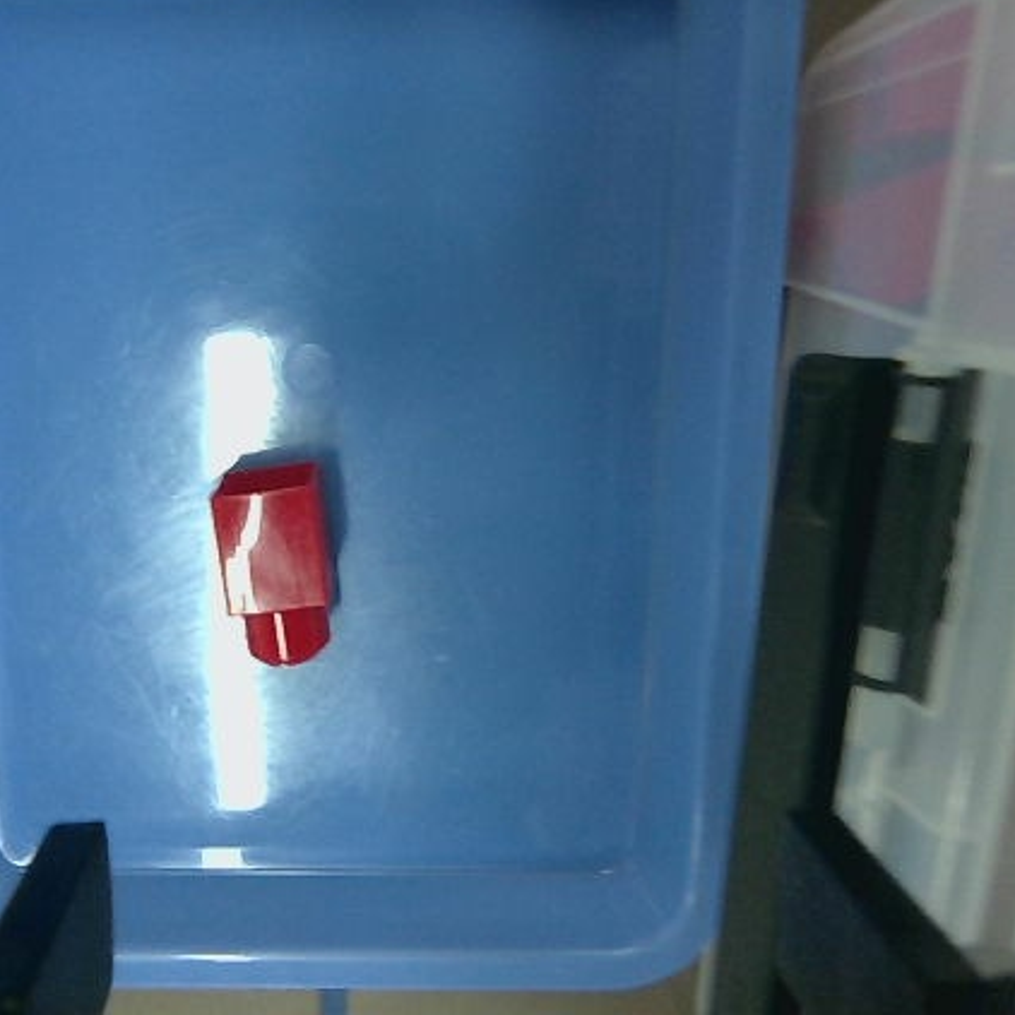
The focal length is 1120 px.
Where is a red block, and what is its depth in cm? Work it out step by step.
Pixel: (275, 559)
Edges: (264, 453), (288, 665)
Apparent span = √((288 - 264)² + (665 - 453)²) = 213 px
Real span ≈ 6.5 cm
Distance from the camera = focal length · real span / apparent span = 1120 · 6.5 / 213 = 34.2 cm
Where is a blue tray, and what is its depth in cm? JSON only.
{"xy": [10, 222], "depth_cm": 33.0}
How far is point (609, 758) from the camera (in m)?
0.359
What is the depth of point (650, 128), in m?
0.320
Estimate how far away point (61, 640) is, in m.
0.356
